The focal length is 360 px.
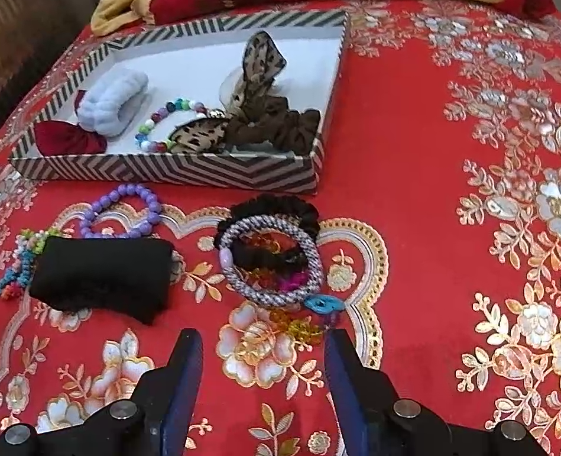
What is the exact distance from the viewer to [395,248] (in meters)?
0.214

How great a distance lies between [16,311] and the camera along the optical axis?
0.240 m

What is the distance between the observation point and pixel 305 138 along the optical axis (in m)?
0.256

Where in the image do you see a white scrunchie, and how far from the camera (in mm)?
[113,102], 304 mm

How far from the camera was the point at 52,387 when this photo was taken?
0.199 meters

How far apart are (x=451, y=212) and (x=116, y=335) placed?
0.233 m

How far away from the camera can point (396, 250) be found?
0.213m

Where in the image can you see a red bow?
(65,140)

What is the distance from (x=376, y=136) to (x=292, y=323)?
0.157 m

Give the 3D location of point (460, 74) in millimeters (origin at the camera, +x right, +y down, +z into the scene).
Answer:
(174, -149, 299)

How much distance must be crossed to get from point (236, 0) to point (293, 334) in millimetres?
456

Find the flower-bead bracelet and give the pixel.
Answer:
(18, 265)

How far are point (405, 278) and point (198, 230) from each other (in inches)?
5.51

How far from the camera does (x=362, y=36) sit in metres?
0.359

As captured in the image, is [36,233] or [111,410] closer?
[111,410]

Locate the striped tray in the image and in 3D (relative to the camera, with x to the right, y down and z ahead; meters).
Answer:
(166, 173), at (-0.085, -0.041, 0.261)

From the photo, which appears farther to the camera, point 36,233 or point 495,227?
point 36,233

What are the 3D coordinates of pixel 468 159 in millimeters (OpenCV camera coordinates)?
(139, -52, 241)

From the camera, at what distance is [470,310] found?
184 mm

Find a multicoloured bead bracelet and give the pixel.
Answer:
(166,123)

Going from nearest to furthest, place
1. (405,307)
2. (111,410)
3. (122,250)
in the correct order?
1. (111,410)
2. (405,307)
3. (122,250)

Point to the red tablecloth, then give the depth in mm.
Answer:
(519, 278), 186 mm

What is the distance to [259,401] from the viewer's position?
179 millimetres
